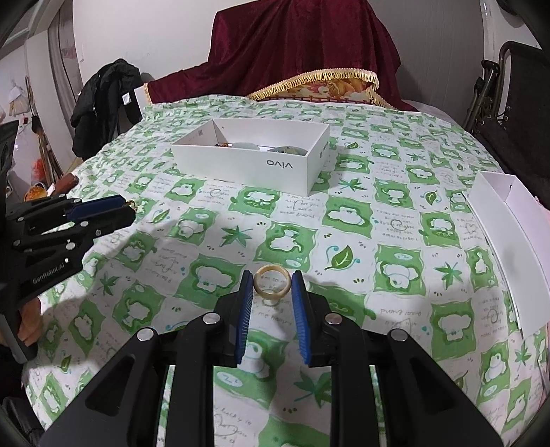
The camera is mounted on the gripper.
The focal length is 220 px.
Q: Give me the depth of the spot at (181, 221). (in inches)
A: 8.0 in.
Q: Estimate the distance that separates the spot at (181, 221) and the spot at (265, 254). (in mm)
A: Around 97 mm, point to point.
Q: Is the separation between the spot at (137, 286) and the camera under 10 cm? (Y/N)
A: N
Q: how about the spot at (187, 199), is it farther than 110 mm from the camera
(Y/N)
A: Y
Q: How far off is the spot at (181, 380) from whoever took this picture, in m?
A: It's roughly 0.045 m from the lens.
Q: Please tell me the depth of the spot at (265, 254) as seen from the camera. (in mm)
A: Close to 169 mm.
